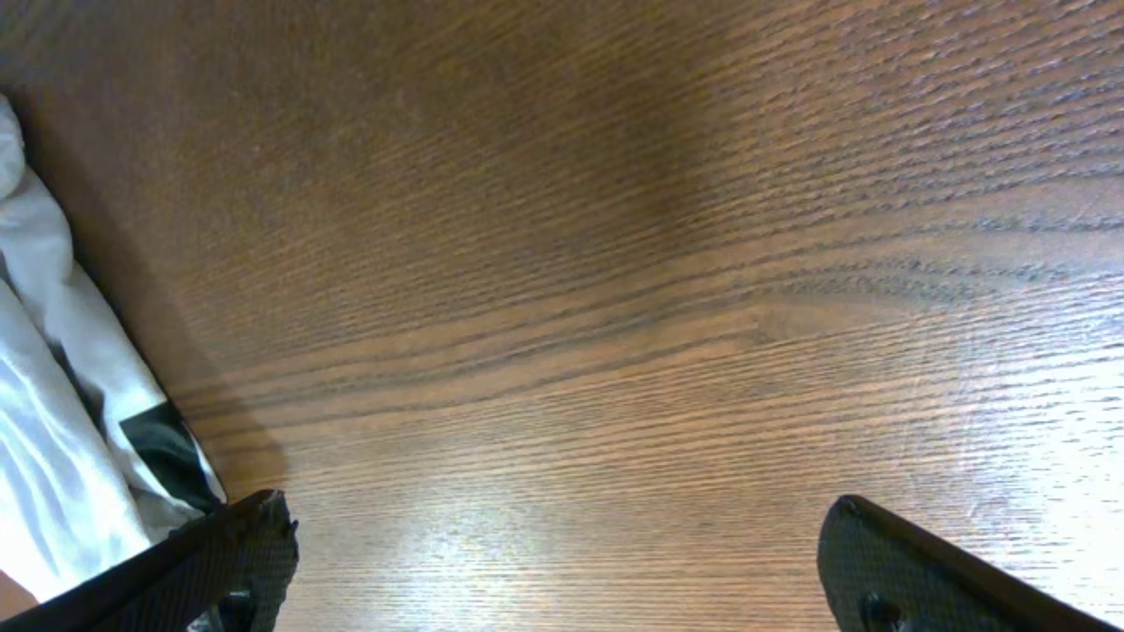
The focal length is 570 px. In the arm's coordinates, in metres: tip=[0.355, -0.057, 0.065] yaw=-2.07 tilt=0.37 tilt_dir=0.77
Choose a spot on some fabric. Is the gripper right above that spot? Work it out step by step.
Fabric: pixel (111, 480)
Spot straight below the gripper: (651, 359)
Gap right in the image ~ -0.235 m
Gap up in the image ~ -0.086 m
Image right, in the arm's axes = (cos(yaw), sin(yaw)) = (cos(-2.07), sin(-2.07)) = (-0.479, -0.878)
Image up, in the arm's axes = (-sin(yaw), cos(yaw)) = (0.878, -0.479)
Move = gap right * image right + gap up * image up = -0.235 * (-0.479, -0.878) + (-0.086) * (0.878, -0.479) = (0.037, 0.248) m
Target = tip + move = (0.355, -0.057) + (0.037, 0.248) = (0.392, 0.191) m
Distance to move = sqrt(0.037**2 + 0.248**2) = 0.251 m
Lined up (within 0.02 m)? 0.251 >= 0.02, so no
